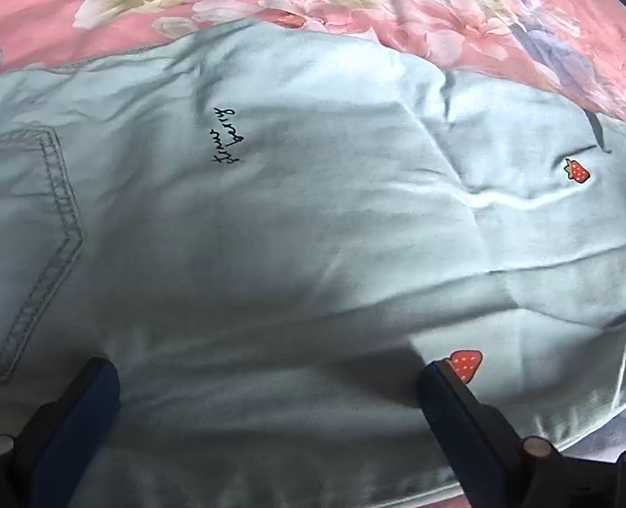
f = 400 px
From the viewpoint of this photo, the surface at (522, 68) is 9.7 inches away.
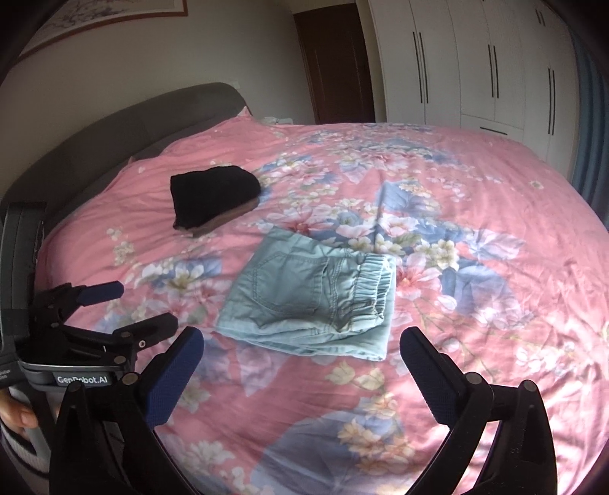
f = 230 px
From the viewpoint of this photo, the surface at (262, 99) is 78.7 inches away.
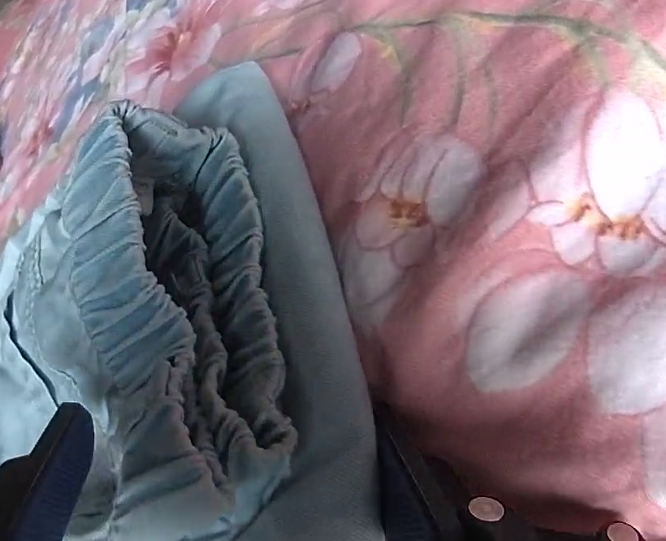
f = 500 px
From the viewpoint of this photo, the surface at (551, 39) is 4.1 inches away.
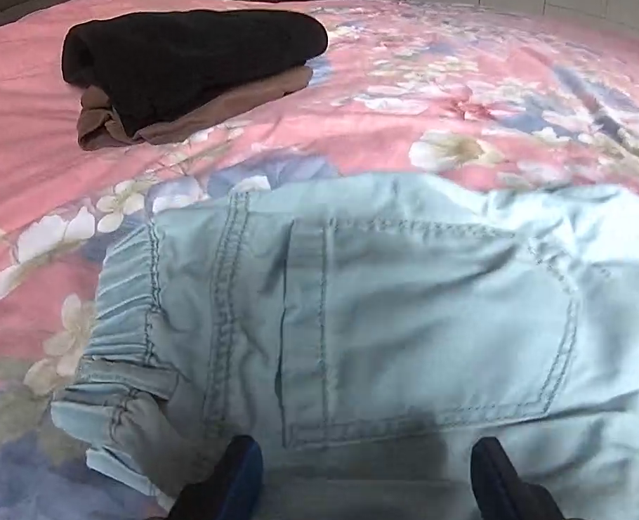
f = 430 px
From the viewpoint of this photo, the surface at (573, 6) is 72.8 inches away.
